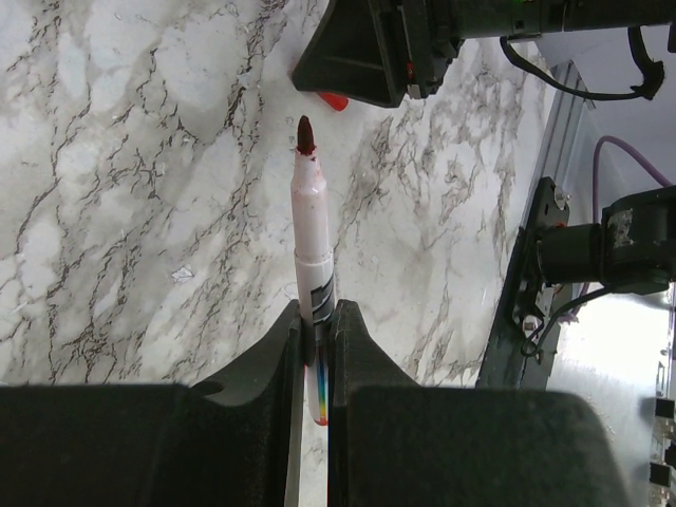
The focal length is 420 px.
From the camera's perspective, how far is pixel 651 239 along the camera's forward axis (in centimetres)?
35.5

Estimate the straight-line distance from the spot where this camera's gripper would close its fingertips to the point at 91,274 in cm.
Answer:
11.6

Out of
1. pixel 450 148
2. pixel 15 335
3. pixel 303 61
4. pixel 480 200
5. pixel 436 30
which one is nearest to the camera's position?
pixel 15 335

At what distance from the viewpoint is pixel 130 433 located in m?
0.032

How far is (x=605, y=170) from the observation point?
64.3 centimetres

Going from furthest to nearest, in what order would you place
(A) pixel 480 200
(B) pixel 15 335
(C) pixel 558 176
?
1. (C) pixel 558 176
2. (A) pixel 480 200
3. (B) pixel 15 335

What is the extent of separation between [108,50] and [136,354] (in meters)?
0.150

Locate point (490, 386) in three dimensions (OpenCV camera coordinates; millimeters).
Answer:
(141, 121, 392)

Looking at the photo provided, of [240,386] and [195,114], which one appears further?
[195,114]

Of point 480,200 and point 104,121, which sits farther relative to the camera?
point 480,200

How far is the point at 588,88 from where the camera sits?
0.602 metres

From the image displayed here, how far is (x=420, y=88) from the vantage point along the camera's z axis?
0.215 metres

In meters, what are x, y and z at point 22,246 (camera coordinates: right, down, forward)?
(-0.136, -0.005, 0.174)

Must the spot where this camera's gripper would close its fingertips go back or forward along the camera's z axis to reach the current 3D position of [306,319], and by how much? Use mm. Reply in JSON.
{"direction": "back", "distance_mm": 32}

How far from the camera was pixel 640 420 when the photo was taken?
2.153ft

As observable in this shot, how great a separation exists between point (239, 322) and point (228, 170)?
3.44 inches

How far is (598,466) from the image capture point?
33 millimetres

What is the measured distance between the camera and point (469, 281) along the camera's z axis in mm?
385

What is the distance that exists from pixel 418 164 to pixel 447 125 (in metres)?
0.063

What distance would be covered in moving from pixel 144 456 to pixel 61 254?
0.188 m

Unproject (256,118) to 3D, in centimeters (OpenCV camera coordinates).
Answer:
(-5.3, -8.6, 25.3)

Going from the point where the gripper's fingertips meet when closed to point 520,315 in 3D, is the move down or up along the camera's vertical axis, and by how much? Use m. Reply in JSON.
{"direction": "down", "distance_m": 0.039}

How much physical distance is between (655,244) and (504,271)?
12.9 cm

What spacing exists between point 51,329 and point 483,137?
15.58 inches

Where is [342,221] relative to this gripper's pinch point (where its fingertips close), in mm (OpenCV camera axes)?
(8, -45, 142)

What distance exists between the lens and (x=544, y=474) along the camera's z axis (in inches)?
1.21

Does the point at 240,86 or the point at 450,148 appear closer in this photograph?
the point at 240,86
